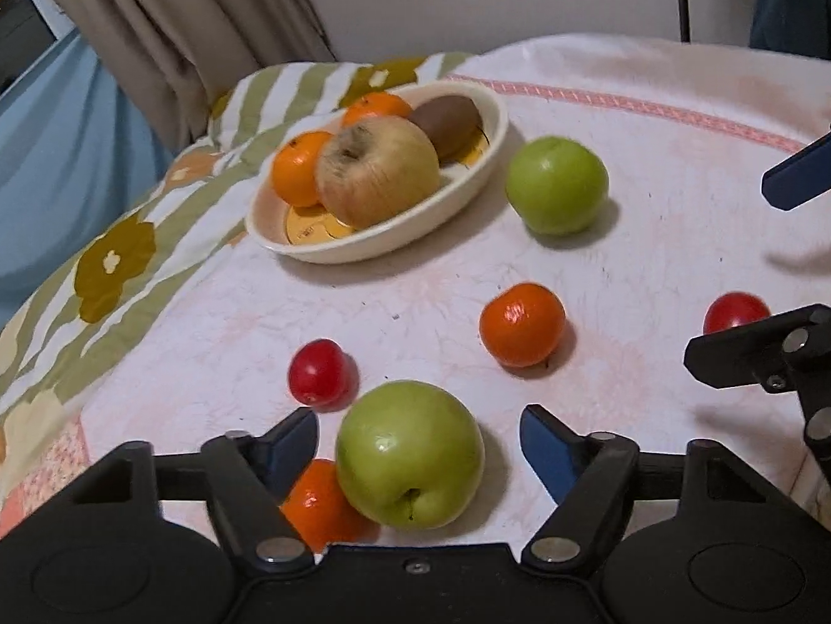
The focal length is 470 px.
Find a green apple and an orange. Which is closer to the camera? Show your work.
Green apple: at (410, 447), depth ≈ 14.2 cm
Orange: at (524, 322), depth ≈ 18.2 cm
Compare the depths: 14.2 < 18.2
Closer: green apple
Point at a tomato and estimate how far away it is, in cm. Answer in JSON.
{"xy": [736, 308], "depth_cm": 14.9}
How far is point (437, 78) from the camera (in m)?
0.781
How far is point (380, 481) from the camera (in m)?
0.140
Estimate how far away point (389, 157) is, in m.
0.238
